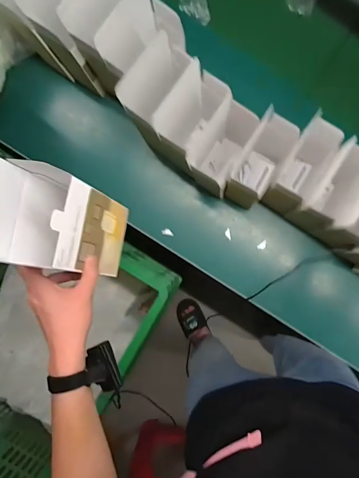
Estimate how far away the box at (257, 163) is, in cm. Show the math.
Endpoints: (284, 118), (234, 204)
Real size: about 19.1 cm
Size in the image = sqrt((284 - 234)^2 + (204 - 118)^2) = 99 px
Focal length: about 330 px
Distance = focal length * real size / size in the image = 330 * 19.1 / 99 = 63.7 cm
